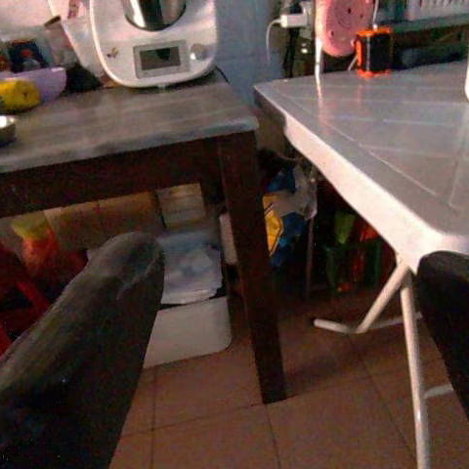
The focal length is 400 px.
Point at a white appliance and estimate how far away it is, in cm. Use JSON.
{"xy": [139, 58], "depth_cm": 88.9}
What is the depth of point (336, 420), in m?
0.93
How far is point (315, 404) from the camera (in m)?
0.96
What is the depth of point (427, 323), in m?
0.10
